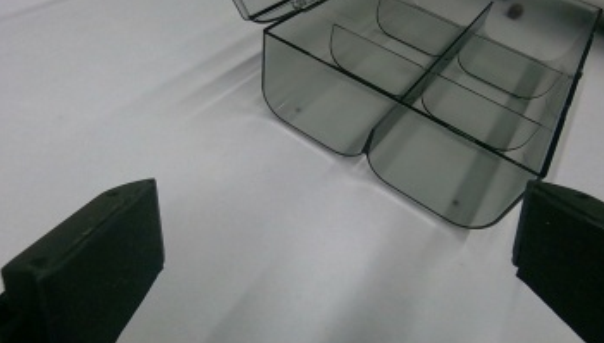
Out of point x=19, y=23 and point x=365, y=252, which is closer in? Answer: Point x=365, y=252.
What's the front-to-back distance from point x=267, y=259 to point x=98, y=118, relative to the camera? Answer: 0.035 m.
Which has more distance from the camera: point x=121, y=302 or point x=346, y=261? Answer: Point x=346, y=261.
Using depth, how far is point x=121, y=302 from point x=171, y=180? Answer: 0.095 m.
For this image, determine the depth of point x=171, y=180. Answer: 0.162 m.
